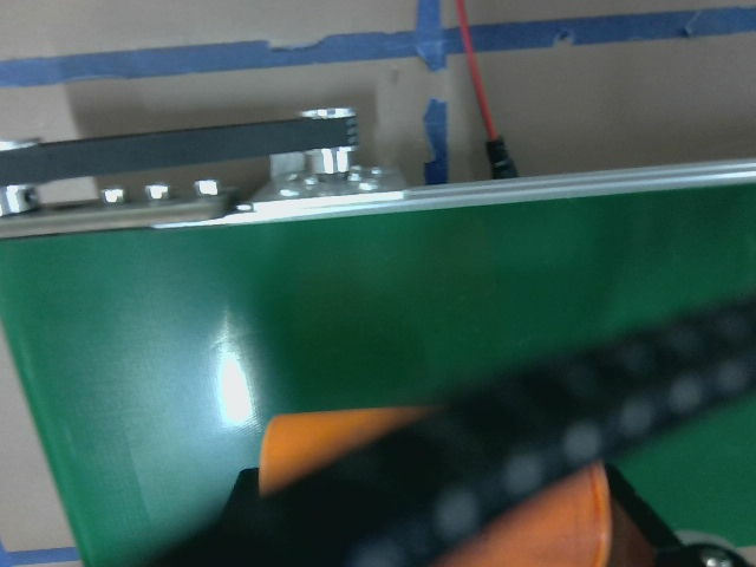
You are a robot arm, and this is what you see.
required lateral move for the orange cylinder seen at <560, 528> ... right
